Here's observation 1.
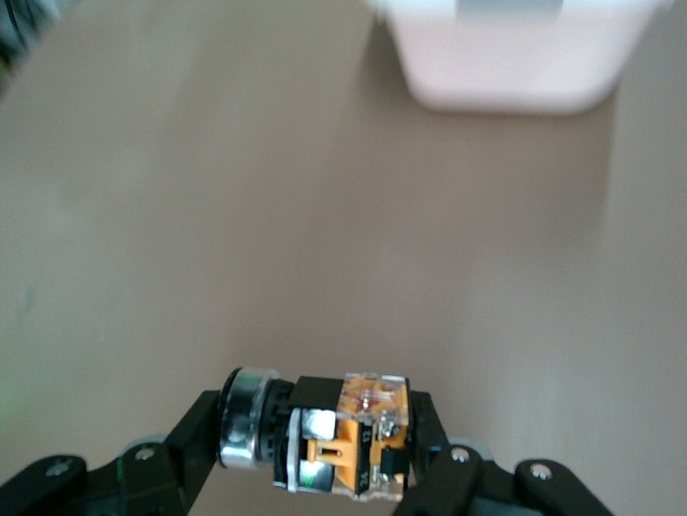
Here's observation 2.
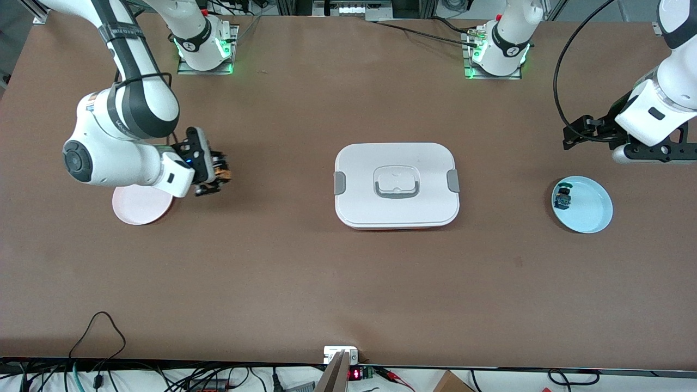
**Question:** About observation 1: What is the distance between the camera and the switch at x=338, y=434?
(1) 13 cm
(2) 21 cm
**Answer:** 1

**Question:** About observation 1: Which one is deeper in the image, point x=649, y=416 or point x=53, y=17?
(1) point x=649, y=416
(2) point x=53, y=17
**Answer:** 2

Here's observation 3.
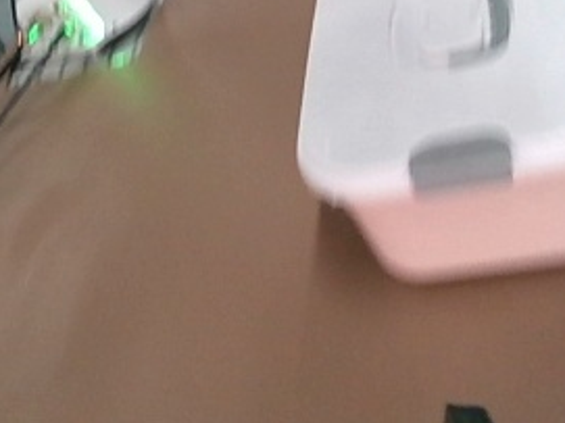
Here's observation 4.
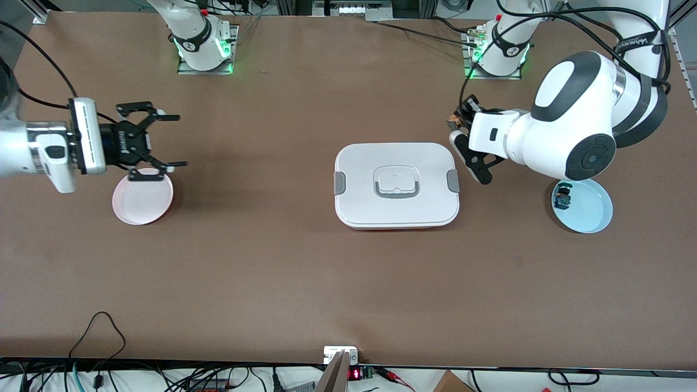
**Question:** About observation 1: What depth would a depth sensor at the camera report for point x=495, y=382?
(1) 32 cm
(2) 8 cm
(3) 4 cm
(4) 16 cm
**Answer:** 1

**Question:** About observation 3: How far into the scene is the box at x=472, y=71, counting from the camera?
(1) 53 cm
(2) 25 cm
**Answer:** 1

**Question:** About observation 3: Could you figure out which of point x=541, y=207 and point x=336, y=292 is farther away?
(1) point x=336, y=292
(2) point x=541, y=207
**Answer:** 1

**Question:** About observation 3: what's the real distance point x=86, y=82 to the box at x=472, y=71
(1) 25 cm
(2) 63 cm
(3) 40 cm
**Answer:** 2

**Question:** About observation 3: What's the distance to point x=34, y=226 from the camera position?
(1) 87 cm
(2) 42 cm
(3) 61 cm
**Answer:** 1

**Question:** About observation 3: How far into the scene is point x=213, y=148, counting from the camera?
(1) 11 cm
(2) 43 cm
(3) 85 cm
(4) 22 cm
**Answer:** 3

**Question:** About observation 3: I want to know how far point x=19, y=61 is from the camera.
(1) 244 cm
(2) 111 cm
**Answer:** 2

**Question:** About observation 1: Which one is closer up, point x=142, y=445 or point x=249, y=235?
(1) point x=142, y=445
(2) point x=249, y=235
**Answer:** 1

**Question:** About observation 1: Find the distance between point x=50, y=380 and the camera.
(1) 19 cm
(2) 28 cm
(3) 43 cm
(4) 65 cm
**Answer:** 3

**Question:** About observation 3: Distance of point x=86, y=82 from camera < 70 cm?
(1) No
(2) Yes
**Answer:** 1

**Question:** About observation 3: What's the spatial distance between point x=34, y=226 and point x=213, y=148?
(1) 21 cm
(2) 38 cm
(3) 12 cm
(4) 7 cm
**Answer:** 1

